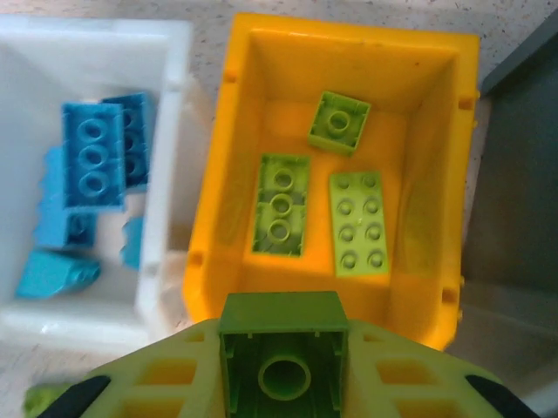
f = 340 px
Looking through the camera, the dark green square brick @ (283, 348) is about 8 cm away.
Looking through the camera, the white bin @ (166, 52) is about 18 cm away.
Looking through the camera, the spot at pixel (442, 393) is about 6 cm away.
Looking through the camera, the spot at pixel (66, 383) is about 23 cm away.
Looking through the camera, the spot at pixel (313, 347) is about 8 cm away.
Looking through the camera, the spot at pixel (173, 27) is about 17 cm away.
